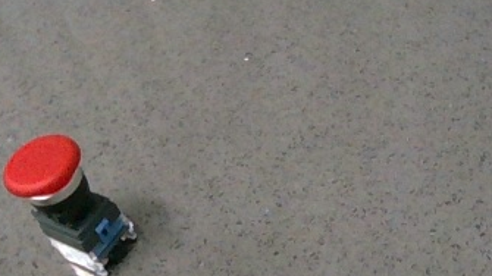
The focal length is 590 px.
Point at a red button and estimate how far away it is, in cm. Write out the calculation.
Pixel: (40, 169)
Endpoints: (14, 194), (71, 138)
Size in pixels = √((71 − 14)² + (194 − 138)²) = 80 px
Physical size ≈ 3.8 cm
Depth = focal length × physical size / size in pixels = 590 × 3.8 / 80 = 28.0 cm
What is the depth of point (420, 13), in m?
0.434
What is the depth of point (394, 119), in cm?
36.6
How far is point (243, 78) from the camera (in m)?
0.423
